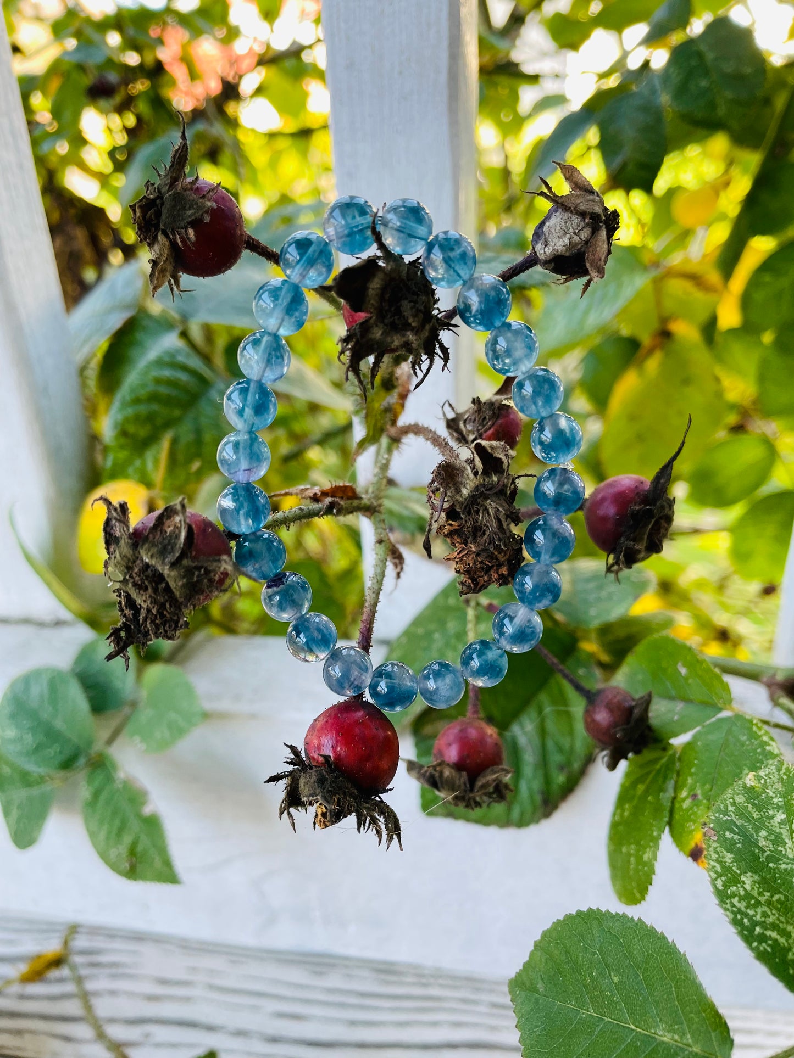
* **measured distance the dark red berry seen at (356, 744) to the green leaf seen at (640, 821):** 65 millimeters.
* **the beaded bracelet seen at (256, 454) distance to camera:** 141 millimeters.
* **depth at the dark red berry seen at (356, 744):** 137 millimeters.
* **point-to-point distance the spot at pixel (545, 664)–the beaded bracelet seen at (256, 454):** 101 millimeters.
